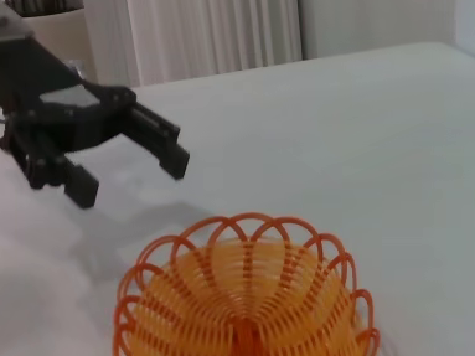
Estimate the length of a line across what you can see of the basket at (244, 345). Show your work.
Physical size: about 13.2 cm
Edge pixels: (113, 339), (378, 339)
Size in pixels = 378 - 113 = 265 px
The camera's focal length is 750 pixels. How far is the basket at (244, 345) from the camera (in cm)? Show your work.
Distance from the camera = focal length * physical size / size in pixels = 750 * 13.2 / 265 = 37.4 cm
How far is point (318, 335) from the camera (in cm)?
39.8
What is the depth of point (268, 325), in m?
0.415
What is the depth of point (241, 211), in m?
0.549
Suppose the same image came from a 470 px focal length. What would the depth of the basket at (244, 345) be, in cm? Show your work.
Distance from the camera = focal length * physical size / size in pixels = 470 * 13.2 / 265 = 23.4 cm
